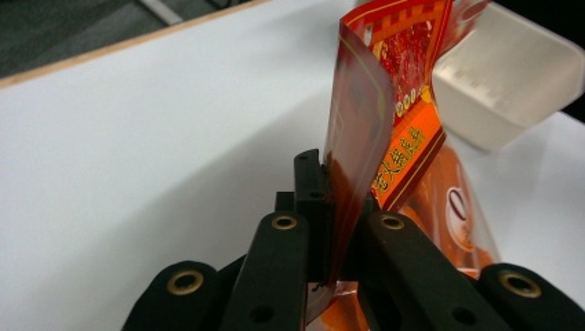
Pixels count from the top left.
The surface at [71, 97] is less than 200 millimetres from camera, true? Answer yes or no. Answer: no
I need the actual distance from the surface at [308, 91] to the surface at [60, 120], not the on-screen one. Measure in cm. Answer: ~22.6 centimetres
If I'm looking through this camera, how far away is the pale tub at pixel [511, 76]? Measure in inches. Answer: Around 14.6 inches.
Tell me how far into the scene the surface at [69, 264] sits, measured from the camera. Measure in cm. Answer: Close to 17.7 centimetres.
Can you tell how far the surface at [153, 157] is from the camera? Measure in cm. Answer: Close to 23.4 centimetres.
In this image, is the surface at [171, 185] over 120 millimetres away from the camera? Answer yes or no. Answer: yes
